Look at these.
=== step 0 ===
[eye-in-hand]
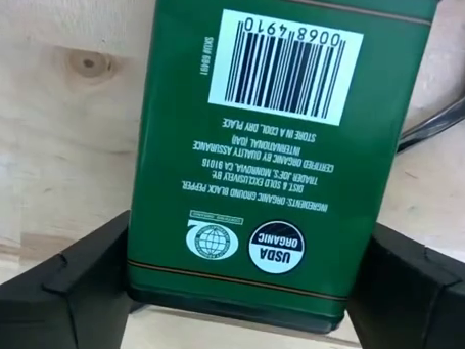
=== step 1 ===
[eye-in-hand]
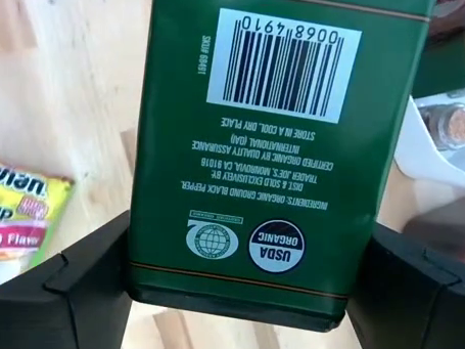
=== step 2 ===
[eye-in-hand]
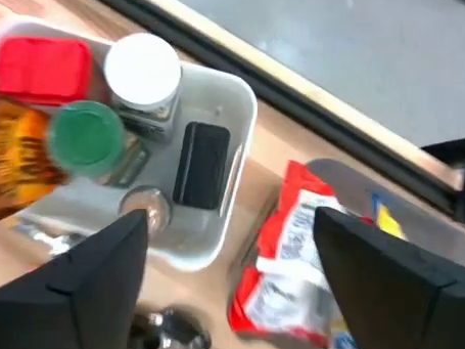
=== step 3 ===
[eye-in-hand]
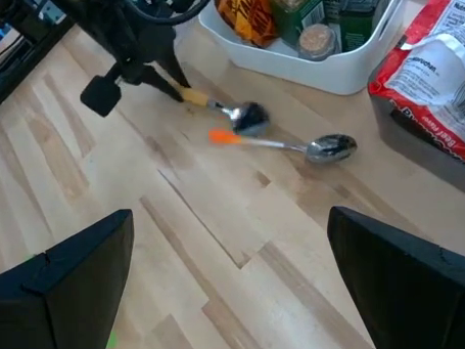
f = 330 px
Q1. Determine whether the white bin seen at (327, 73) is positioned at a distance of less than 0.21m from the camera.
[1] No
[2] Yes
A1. 1

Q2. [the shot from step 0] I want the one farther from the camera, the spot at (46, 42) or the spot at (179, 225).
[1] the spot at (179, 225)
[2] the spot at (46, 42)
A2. 2

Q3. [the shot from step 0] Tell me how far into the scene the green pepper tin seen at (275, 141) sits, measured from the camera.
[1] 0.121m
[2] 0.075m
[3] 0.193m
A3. 2

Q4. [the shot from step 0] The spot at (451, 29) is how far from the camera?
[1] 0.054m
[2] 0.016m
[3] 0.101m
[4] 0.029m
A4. 3

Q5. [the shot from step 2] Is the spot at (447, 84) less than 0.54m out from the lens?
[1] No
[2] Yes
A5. 1

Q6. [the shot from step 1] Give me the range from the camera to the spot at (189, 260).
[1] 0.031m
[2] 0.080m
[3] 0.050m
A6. 2

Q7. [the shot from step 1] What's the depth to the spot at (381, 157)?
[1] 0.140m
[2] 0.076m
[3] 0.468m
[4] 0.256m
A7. 2

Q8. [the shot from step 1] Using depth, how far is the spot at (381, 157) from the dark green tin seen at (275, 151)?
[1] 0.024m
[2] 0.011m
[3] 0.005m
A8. 1

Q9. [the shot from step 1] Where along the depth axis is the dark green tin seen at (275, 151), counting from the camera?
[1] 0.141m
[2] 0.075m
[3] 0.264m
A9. 2

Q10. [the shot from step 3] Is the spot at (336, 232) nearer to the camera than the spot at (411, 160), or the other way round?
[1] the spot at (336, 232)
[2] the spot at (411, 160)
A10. 1

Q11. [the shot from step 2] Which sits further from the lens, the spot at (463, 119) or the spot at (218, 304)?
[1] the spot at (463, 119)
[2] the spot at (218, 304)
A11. 1

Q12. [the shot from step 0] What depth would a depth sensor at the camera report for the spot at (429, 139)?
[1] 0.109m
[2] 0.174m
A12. 1

